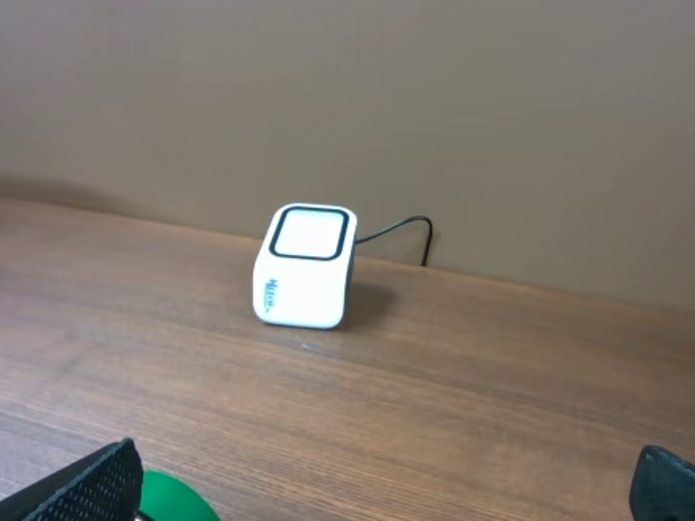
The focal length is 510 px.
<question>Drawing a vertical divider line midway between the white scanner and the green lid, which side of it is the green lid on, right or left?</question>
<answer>left</answer>
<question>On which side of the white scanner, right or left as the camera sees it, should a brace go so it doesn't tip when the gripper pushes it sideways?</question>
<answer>left</answer>
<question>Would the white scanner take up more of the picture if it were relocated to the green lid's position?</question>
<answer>yes</answer>
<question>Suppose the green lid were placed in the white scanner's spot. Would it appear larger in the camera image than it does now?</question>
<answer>no</answer>
